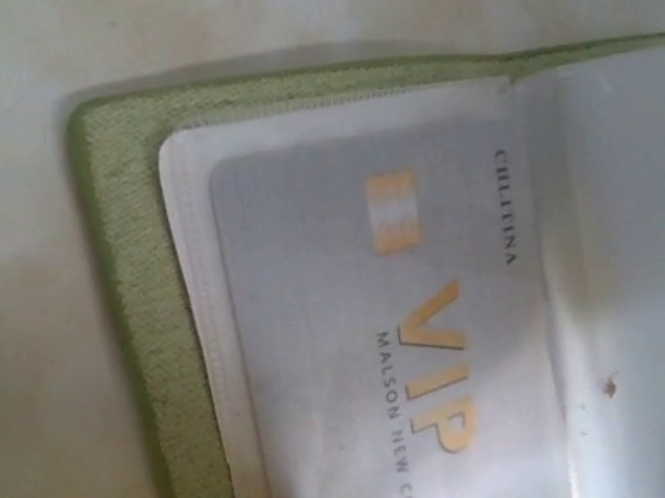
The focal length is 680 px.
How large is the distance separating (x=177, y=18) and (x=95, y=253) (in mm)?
33

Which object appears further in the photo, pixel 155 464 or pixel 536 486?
pixel 536 486

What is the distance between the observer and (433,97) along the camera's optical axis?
0.354 feet

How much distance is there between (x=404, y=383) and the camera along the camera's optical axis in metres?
0.10

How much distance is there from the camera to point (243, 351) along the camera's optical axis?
8.8 centimetres

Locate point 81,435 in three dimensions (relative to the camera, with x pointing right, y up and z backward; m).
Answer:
(-0.030, -0.022, -0.078)

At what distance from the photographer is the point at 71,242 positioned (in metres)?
0.08

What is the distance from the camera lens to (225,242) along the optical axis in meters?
0.09

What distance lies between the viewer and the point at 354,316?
0.10m

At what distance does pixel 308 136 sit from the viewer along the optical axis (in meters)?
0.09

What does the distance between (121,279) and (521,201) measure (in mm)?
71

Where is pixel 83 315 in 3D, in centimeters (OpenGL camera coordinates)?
(-3.0, -0.8, -7.9)

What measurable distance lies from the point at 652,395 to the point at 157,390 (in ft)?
0.33

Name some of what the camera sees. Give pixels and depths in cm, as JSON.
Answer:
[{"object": "olive-green card holder", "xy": [131, 332], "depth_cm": 8.2}, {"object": "pale grey credit card", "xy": [432, 349], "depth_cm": 10.6}]

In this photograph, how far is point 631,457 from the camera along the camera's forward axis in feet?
0.43

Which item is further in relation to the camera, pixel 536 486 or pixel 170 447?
pixel 536 486

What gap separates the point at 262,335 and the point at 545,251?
60 millimetres
